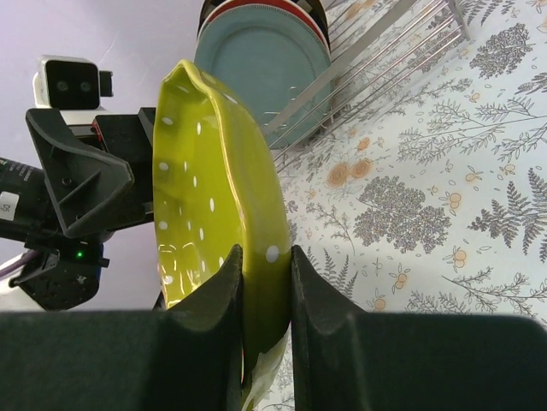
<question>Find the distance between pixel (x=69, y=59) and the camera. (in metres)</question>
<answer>0.283 m</answer>
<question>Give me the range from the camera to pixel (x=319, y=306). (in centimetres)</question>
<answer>8.2 cm</answer>
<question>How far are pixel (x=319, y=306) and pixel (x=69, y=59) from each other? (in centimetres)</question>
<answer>31.2 cm</answer>
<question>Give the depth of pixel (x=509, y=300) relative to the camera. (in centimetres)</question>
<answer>26.4 cm</answer>
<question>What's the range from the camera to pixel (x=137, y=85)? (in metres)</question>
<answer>0.708 m</answer>
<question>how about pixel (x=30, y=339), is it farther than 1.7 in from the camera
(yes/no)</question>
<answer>no</answer>
